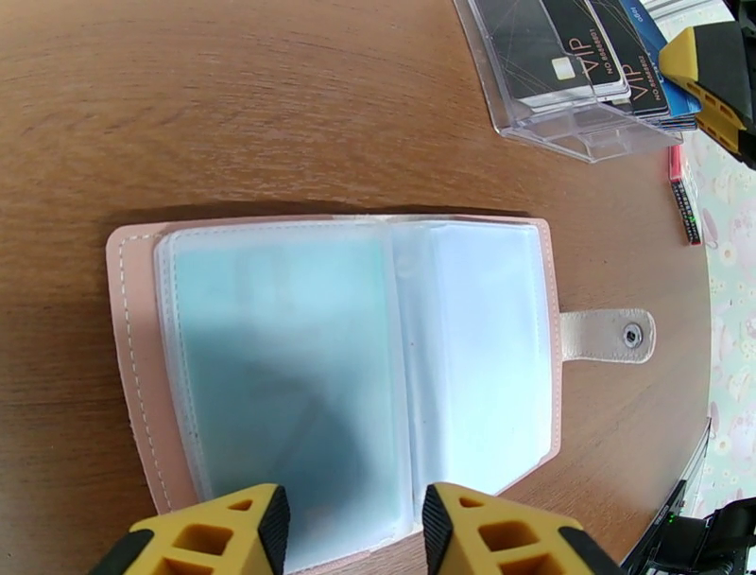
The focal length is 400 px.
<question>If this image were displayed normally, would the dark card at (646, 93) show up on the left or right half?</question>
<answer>Right.</answer>
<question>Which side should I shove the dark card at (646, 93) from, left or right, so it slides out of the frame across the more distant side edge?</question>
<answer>Right.</answer>
